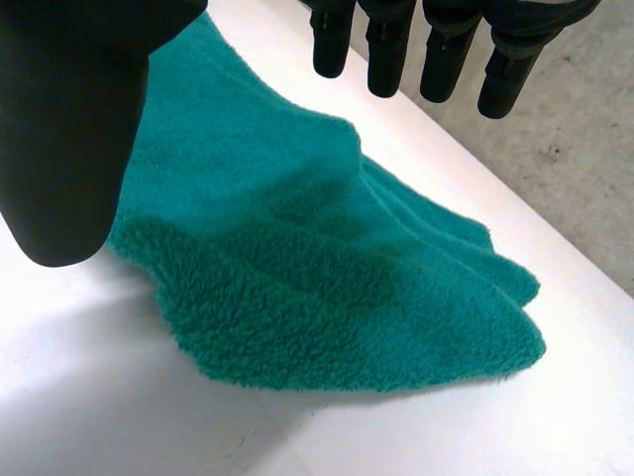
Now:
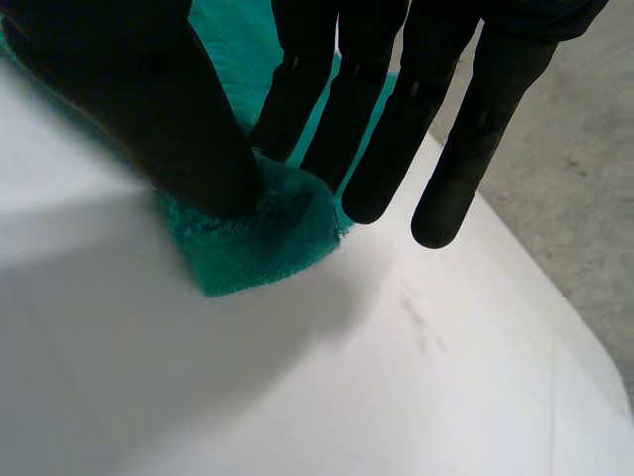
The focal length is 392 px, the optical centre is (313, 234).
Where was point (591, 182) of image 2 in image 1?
out of view
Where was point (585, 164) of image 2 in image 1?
out of view
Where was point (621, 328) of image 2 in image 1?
out of view
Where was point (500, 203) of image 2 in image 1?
[625, 287]
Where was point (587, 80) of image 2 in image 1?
out of view
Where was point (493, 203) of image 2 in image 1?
[617, 288]
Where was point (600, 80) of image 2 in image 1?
out of view
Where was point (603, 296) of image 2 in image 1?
out of view
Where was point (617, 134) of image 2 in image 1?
out of view
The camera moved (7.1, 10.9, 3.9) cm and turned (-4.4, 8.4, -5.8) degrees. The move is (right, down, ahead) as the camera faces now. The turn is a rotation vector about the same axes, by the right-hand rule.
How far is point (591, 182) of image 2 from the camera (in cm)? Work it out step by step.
Match in image 1: out of view, so can't triangulate
Estimated depth ~ 47.9 cm
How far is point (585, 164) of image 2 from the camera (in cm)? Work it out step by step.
Match in image 1: out of view, so can't triangulate
Estimated depth ~ 47.7 cm
